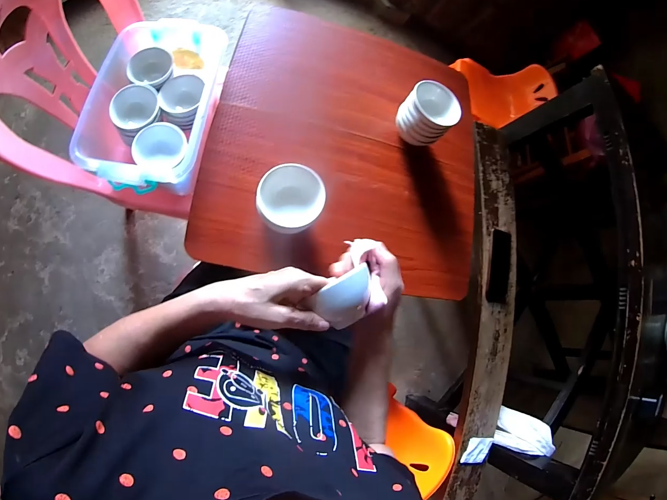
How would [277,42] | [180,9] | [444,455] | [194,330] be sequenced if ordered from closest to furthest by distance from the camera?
1. [194,330]
2. [277,42]
3. [444,455]
4. [180,9]

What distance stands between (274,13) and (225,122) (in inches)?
12.01

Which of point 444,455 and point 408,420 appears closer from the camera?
point 444,455

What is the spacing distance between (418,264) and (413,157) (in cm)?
22.5

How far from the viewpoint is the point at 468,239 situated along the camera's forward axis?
0.689 metres

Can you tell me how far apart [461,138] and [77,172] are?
2.778 feet

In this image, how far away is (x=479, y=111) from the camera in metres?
1.120

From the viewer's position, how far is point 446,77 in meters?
0.683

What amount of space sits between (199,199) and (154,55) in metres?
0.343

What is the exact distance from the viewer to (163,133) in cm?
51.5

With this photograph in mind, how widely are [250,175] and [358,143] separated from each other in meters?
0.222

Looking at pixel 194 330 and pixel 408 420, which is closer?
pixel 194 330

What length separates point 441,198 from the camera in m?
0.677

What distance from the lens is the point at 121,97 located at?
46.9 cm

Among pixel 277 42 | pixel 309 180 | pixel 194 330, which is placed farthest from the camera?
pixel 277 42

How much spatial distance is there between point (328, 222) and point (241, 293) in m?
0.303

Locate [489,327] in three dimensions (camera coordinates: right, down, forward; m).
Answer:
(0.390, 0.195, 0.729)

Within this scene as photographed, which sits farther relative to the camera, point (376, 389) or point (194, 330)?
point (376, 389)

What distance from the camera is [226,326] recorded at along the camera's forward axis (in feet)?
1.549

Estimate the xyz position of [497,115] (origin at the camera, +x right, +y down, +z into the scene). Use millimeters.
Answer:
(702, -533, 1148)

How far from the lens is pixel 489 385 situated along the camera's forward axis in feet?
2.380

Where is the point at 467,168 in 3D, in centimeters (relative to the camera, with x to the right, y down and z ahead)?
(32.3, -18.5, 70.9)

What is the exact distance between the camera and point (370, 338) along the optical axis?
397mm
